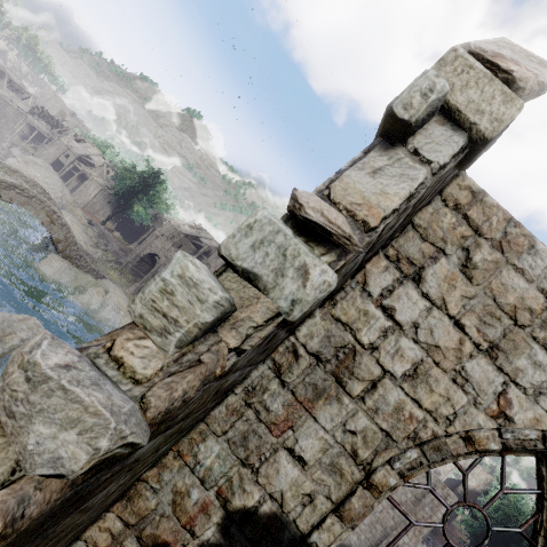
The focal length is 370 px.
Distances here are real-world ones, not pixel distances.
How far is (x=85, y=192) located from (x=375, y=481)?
7202 cm

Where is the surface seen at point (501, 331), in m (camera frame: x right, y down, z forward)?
(2.24, 0.57, 3.51)

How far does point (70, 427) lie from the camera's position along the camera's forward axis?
1063mm

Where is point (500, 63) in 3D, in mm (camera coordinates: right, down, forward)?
(1414, -1294, 2353)

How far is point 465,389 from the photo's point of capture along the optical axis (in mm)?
3437

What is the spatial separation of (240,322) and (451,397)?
8.72 feet

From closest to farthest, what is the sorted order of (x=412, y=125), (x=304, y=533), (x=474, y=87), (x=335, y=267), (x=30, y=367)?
(x=30, y=367) → (x=335, y=267) → (x=412, y=125) → (x=474, y=87) → (x=304, y=533)

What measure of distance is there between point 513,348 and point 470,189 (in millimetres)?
1653

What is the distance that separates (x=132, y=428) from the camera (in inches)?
46.4

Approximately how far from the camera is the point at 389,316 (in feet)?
11.9

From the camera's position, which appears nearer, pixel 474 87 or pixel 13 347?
pixel 474 87

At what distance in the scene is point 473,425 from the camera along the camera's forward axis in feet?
11.1

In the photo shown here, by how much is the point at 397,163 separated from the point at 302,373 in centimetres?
220

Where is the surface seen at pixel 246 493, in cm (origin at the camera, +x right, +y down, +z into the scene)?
(-26, 216, 343)

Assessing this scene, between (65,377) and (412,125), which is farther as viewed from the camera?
(412,125)

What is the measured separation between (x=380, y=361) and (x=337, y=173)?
81.7 inches

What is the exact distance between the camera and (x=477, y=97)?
229cm

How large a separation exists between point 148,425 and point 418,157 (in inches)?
81.5

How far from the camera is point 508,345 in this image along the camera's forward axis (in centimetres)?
348

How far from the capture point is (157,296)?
5.27 ft

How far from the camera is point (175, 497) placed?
348 cm

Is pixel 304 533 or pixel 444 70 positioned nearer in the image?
pixel 444 70

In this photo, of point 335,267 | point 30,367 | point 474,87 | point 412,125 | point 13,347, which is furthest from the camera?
point 13,347
